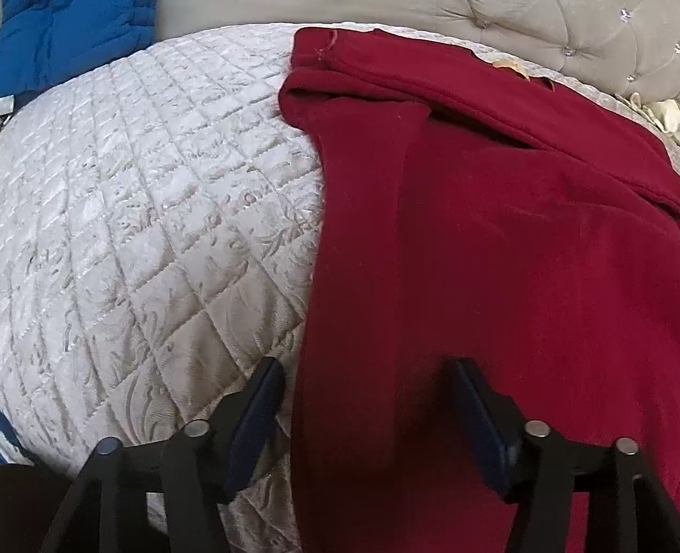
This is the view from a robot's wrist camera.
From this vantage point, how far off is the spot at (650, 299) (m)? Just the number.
0.114
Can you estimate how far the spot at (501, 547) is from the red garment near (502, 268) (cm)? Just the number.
11.8
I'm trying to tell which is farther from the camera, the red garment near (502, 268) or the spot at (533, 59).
spot at (533, 59)
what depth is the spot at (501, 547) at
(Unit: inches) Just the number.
3.1
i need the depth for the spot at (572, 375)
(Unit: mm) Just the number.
105
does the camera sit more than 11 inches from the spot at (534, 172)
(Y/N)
N
